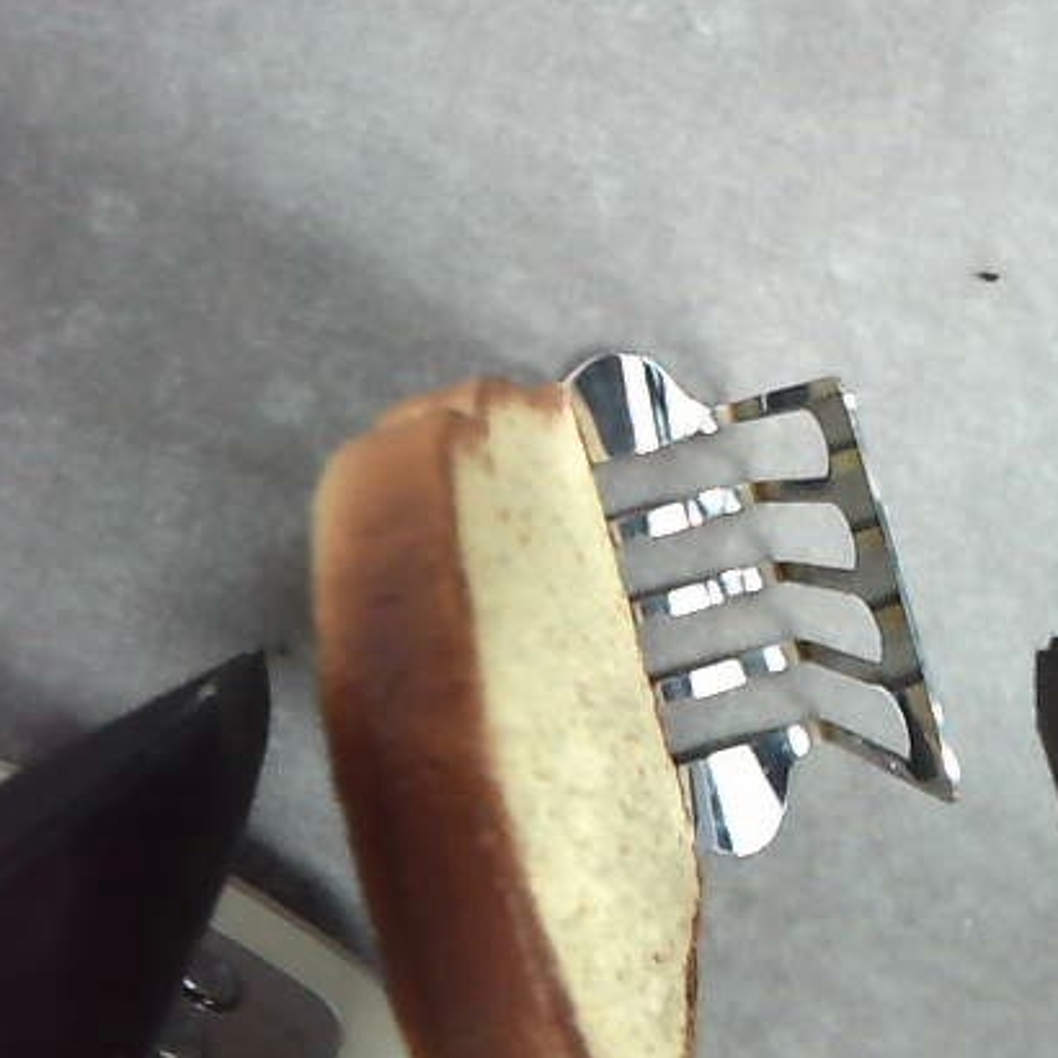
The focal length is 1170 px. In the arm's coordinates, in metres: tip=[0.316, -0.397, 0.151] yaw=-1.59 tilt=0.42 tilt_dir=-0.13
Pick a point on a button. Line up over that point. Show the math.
Button: pixel (212, 984)
Spot straight below the gripper: (636, 635)
Offset right in the picture ≈ -0.078 m
Offset up in the picture ≈ -0.068 m
Picture right, in the arm's axes = (cos(yaw), sin(yaw)) = (cos(-1.59), sin(-1.59)) = (-0.019, -1.000)
Picture up, in the arm's axes = (-sin(yaw), cos(yaw)) = (1.000, -0.019)
Move = offset right × picture right + offset up × picture up = -0.078 × (-0.019, -1.000) + (-0.068) × (1.000, -0.019) = (-0.067, 0.079) m
Target = tip + move = (0.316, -0.397) + (-0.067, 0.079) = (0.249, -0.318) m
Length of the move = √((-0.067)² + 0.079²) = 0.104 m
Lined up to begin with (within 0.02 m)? 0.104 ≥ 0.02, so no
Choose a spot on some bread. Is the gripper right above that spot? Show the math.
Bread: pixel (507, 772)
Spot straight below the gripper: (636, 635)
Offset right in the picture ≈ -0.016 m
Offset up in the picture ≈ -0.008 m
Picture right, in the arm's axes = (cos(yaw), sin(yaw)) = (cos(-1.59), sin(-1.59)) = (-0.019, -1.000)
Picture up, in the arm's axes = (-sin(yaw), cos(yaw)) = (1.000, -0.019)
Move = offset right × picture right + offset up × picture up = -0.016 × (-0.019, -1.000) + (-0.008) × (1.000, -0.019) = (-0.008, 0.016) m
Target = tip + move = (0.316, -0.397) + (-0.008, 0.016) = (0.308, -0.381) m
Length of the move = √((-0.008)² + 0.016²) = 0.018 m
Lined up (within 0.02 m)? 0.018 < 0.02, so yes
